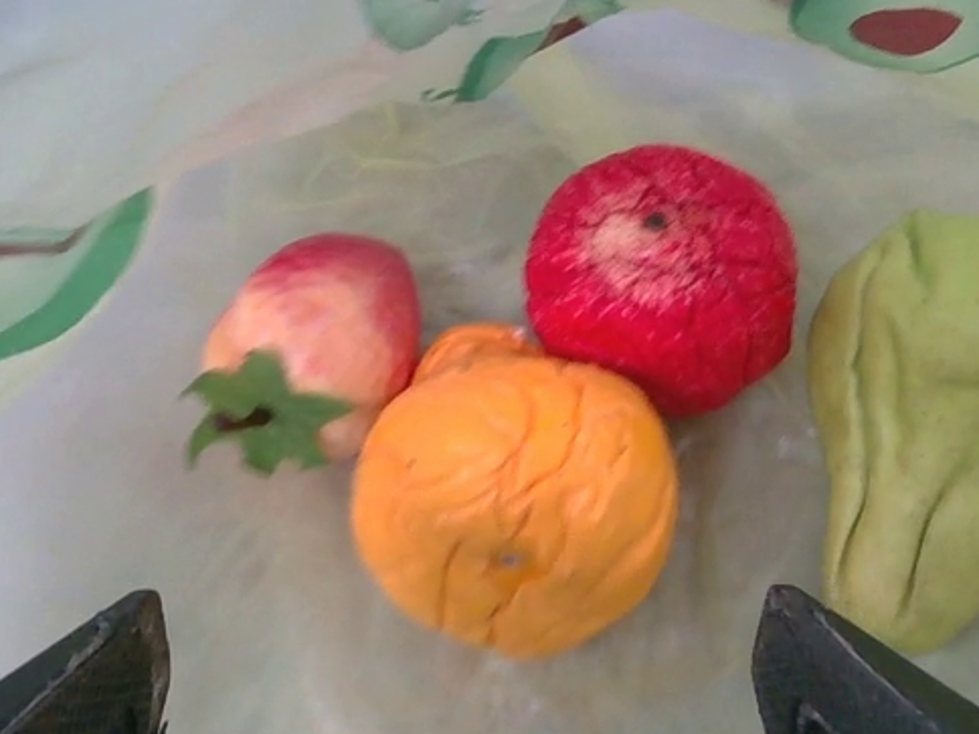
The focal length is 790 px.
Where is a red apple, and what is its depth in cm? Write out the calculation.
Location: (660, 276)
Edges: (545, 206), (792, 340)
Apparent size = sqrt((792 - 545)**2 + (340 - 206)**2) = 281 px
Actual size ~ 6.4 cm
Distance from the camera = focal length * actual size / apparent size = 790 * 6.4 / 281 = 18.0 cm
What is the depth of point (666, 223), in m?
0.170
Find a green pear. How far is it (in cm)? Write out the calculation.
Location: (945, 423)
Edges: (947, 215), (947, 639)
Apparent size = 639 - 215 = 424 px
Actual size ~ 8.5 cm
Distance from the camera = focal length * actual size / apparent size = 790 * 8.5 / 424 = 15.8 cm
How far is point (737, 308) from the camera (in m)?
0.165
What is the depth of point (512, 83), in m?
0.302
